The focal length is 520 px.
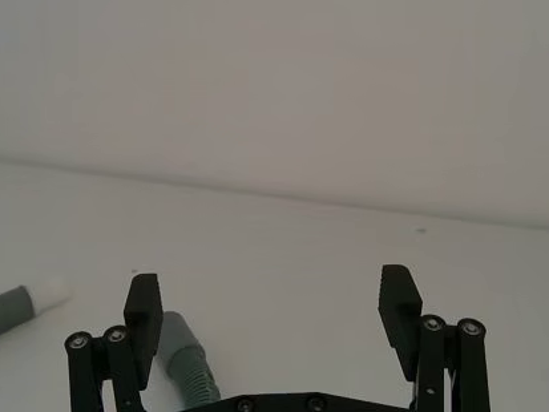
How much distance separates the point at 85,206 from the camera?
49.7 centimetres

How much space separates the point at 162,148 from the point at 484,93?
0.33 meters

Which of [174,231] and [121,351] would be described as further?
[174,231]

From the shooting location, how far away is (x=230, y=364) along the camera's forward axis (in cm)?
35.5

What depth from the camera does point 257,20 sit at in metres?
0.47

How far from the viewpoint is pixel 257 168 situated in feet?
1.83

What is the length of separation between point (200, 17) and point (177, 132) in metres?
0.12

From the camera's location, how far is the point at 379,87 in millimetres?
496

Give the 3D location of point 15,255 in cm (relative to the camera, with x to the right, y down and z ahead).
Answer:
(-21.9, 4.2, 43.3)

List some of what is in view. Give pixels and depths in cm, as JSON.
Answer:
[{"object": "white sleeve", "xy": [51, 290], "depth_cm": 39.9}]

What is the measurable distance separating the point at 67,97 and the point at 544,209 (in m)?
0.51

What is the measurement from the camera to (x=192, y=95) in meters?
0.52

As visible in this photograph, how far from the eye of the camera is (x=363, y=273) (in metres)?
0.44

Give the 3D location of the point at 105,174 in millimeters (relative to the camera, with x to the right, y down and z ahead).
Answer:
(-192, -36, 584)

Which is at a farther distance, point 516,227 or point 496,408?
point 516,227

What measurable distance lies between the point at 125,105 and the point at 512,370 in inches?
16.59

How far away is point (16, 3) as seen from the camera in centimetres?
49.0
